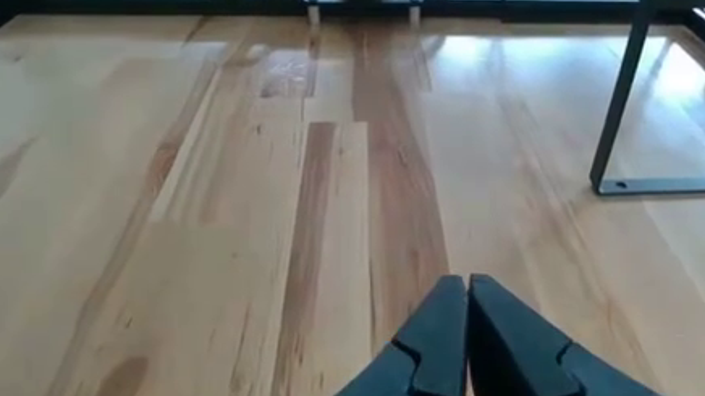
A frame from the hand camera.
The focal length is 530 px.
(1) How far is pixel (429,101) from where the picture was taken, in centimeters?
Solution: 43.3 centimeters
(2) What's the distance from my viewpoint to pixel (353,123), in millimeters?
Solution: 409 millimeters
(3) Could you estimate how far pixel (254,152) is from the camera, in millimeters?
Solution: 382 millimeters
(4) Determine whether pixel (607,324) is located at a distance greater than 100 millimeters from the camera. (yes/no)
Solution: Yes
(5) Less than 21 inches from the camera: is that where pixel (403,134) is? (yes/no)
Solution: Yes
